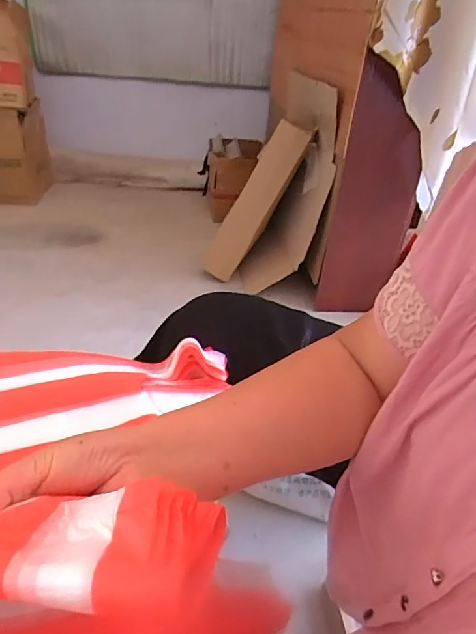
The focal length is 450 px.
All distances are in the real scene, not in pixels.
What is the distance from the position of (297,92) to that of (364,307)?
2.764 feet

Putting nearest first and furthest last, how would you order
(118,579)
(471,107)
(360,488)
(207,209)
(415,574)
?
(118,579)
(415,574)
(360,488)
(471,107)
(207,209)

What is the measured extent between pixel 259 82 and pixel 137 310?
1.709 meters

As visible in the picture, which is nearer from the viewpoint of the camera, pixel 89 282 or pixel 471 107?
pixel 471 107

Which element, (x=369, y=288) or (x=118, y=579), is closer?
(x=118, y=579)

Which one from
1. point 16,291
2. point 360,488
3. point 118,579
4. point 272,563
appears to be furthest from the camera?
point 16,291

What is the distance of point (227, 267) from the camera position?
165.9 centimetres

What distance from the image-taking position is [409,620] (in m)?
0.334

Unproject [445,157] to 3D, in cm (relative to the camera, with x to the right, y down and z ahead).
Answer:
(54.2, -41.9, 118.3)

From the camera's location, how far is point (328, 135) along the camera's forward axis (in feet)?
4.538

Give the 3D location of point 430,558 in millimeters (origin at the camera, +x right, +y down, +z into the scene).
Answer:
(132, 165, 309)

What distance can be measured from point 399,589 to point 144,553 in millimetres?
253

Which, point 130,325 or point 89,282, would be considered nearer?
point 130,325

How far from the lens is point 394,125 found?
1231 mm

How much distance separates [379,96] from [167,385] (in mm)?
1012

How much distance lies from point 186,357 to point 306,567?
1.756 feet

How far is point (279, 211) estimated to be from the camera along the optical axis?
5.096 ft

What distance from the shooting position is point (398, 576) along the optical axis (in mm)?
354

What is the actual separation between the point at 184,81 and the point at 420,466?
2.434m

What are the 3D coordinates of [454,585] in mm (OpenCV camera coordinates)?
(135, 168, 283)

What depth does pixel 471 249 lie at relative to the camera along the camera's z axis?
0.286m

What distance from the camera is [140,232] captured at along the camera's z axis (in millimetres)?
2135

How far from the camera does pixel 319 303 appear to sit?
1.560 m
